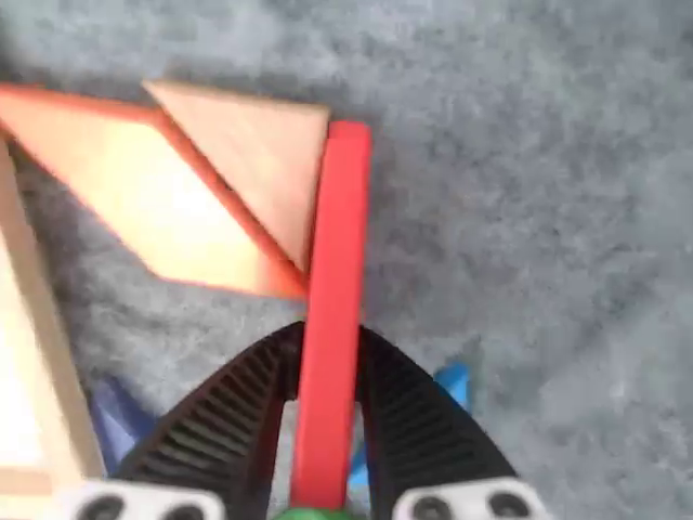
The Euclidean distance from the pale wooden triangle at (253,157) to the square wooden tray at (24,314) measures 6 centimeters.
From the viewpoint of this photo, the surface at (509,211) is 11 centimeters away.
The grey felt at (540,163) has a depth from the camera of 10 centimeters.
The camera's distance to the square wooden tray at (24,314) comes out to 11 centimeters.
